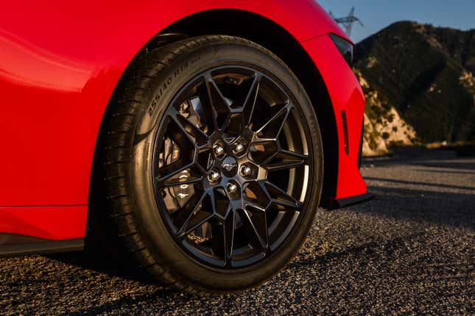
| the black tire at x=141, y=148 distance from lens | 1489 millimeters |
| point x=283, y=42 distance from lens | 1843 millimeters |
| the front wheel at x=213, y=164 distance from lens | 1651 millimeters |
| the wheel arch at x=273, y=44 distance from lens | 1872 millimeters |
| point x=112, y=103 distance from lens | 1526 millimeters |
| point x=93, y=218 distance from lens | 1548 millimeters |
